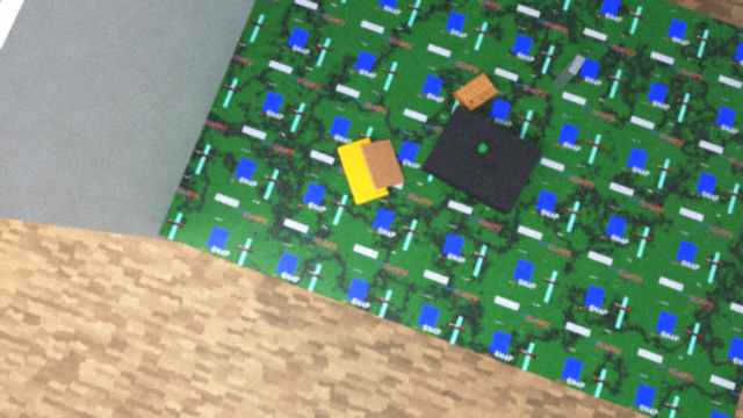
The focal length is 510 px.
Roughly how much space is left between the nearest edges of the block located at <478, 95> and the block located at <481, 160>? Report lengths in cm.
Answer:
1.0
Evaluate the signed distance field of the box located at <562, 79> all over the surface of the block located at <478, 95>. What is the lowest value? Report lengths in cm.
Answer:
13.0
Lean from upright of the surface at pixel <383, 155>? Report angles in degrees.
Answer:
60
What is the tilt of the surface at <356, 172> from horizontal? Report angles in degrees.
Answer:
0
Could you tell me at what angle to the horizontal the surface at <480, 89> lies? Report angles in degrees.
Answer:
2
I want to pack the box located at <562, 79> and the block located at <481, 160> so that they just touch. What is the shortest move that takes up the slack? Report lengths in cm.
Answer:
15.8
